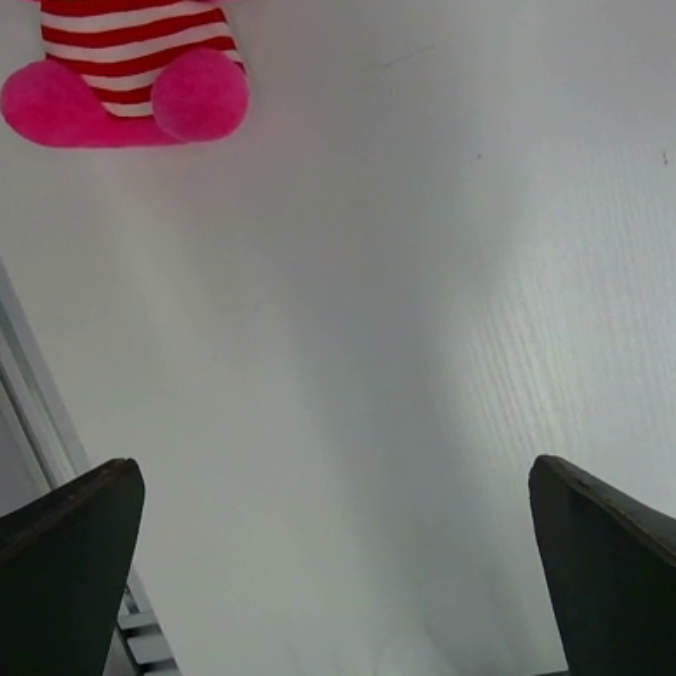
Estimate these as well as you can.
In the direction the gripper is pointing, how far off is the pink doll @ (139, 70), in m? ~0.207m
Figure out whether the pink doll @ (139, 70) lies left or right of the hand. Left
